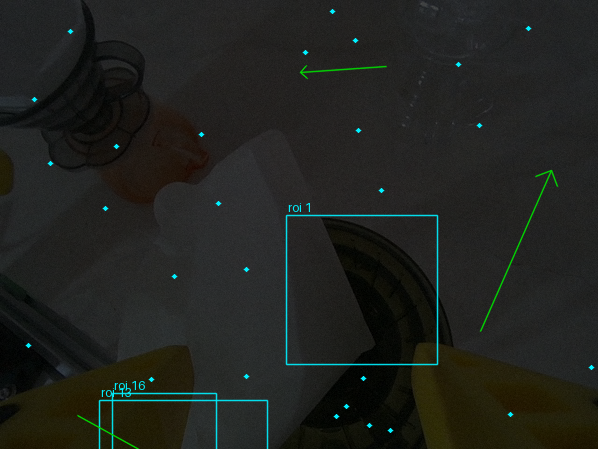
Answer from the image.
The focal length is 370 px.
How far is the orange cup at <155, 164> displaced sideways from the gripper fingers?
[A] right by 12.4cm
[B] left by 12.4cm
B
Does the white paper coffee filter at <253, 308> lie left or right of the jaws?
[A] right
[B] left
B
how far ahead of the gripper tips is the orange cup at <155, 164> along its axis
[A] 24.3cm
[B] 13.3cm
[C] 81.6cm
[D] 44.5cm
A
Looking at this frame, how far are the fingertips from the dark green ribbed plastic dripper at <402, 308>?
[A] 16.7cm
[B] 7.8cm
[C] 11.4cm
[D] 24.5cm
B
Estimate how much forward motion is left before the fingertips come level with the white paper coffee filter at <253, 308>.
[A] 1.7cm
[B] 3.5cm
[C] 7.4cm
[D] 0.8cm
B
